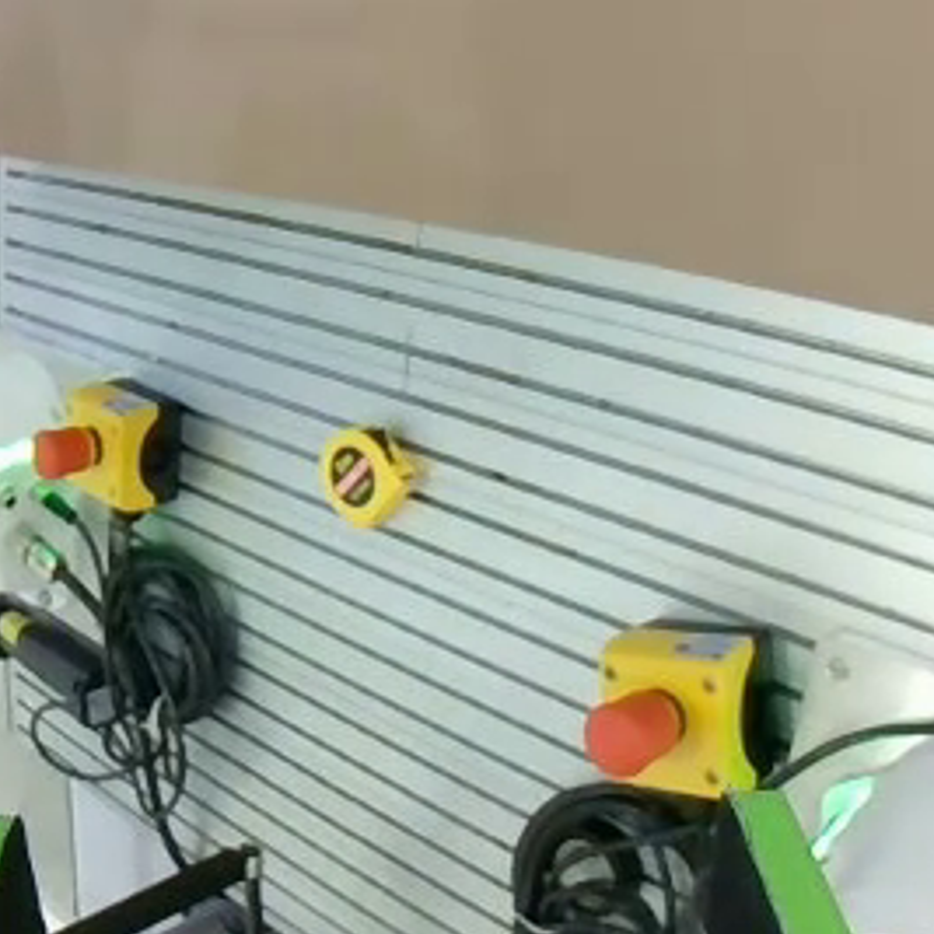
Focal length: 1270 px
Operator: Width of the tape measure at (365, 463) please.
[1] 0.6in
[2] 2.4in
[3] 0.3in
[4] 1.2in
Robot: [2]
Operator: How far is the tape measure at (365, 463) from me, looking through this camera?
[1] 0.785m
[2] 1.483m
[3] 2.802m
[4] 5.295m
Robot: [1]
